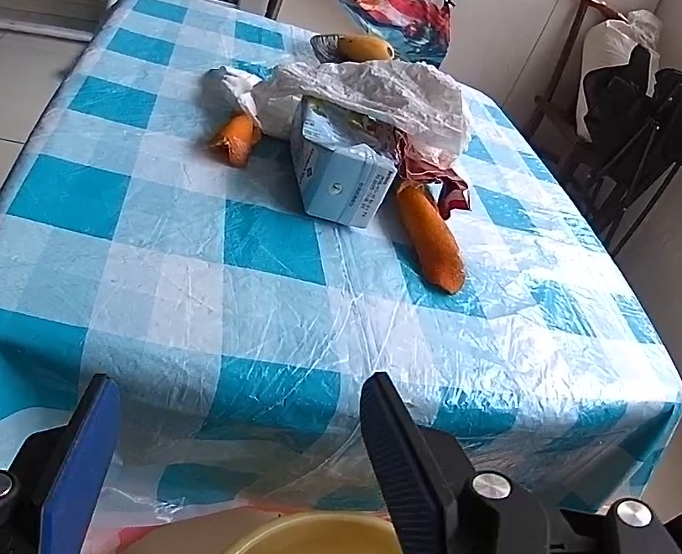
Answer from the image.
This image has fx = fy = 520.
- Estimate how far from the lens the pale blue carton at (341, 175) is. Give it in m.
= 0.289
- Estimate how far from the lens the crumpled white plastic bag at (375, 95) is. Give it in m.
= 0.349
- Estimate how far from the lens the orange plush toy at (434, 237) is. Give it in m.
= 0.322
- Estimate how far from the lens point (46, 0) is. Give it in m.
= 1.257
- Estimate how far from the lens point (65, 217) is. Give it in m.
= 0.226
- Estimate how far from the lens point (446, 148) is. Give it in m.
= 0.331
